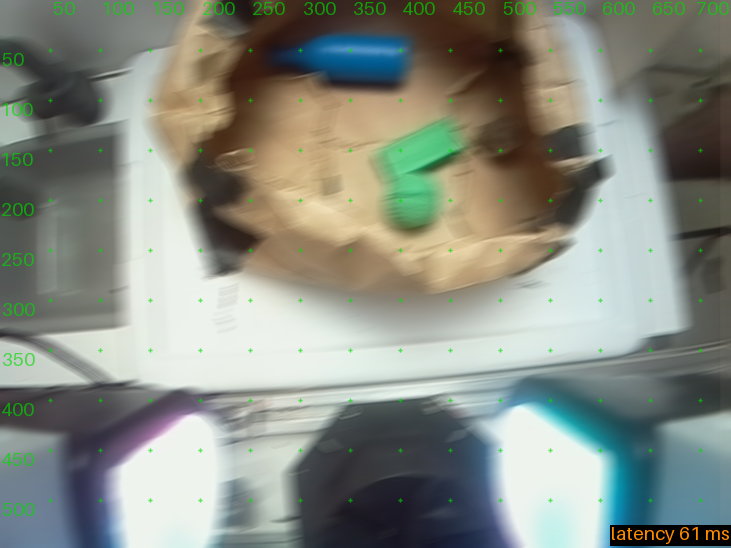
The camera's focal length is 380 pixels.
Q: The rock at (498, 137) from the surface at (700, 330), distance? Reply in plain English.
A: Straight-line distance, the rock at (498, 137) to the surface at (700, 330): 24.0 cm.
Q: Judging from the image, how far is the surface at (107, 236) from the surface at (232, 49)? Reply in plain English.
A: Between the surface at (107, 236) and the surface at (232, 49), the distance is 19.9 cm.
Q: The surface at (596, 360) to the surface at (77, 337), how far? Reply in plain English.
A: The Euclidean distance from the surface at (596, 360) to the surface at (77, 337) measures 42.9 cm.
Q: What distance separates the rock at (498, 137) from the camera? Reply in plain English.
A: In camera coordinates, the rock at (498, 137) has a depth of 28.0 cm.
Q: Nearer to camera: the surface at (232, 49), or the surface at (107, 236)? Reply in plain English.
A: Between the surface at (232, 49) and the surface at (107, 236), the one more in the foreground is the surface at (232, 49).
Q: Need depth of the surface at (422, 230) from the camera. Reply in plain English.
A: Seen from the camera, the surface at (422, 230) lies at a depth of 30.1 cm.
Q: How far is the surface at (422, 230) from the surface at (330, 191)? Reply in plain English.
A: From the surface at (422, 230) to the surface at (330, 191) it is 8.0 cm.
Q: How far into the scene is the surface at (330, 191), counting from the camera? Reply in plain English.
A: From the viewpoint of this photo, the surface at (330, 191) is 30.5 cm away.
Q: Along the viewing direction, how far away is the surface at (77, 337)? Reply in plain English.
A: In this image, the depth of the surface at (77, 337) is roughly 30.7 cm.
